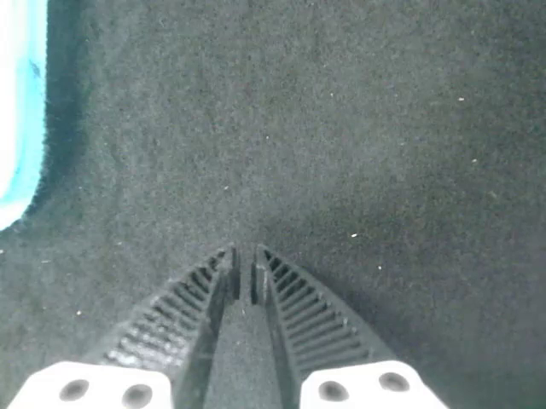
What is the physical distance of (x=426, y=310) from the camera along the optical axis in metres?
0.135

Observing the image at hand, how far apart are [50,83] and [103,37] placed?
0.092 ft

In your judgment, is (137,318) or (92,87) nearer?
(137,318)

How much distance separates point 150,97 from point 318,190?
0.074 meters

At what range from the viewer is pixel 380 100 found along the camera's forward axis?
5.55 inches

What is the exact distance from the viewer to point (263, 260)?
0.120 metres

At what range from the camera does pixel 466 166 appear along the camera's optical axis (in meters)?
0.136

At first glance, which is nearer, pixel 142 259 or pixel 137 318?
pixel 137 318

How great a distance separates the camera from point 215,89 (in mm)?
148

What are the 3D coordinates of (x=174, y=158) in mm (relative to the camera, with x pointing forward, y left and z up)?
(148, 36, 16)

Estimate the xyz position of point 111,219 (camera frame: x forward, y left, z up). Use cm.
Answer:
(15.0, 6.1, -0.8)

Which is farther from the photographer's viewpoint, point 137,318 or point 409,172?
point 409,172

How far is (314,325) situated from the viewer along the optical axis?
0.095 meters

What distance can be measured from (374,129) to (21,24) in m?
0.144

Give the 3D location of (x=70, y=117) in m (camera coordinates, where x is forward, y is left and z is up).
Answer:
(0.154, 0.078, 0.033)

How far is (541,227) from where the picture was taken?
0.434 ft

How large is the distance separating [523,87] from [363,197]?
0.067m

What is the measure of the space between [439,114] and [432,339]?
7.9cm

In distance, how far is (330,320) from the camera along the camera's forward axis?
0.097 meters

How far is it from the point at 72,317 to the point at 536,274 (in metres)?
0.169

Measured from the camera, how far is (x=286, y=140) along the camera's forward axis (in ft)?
0.473
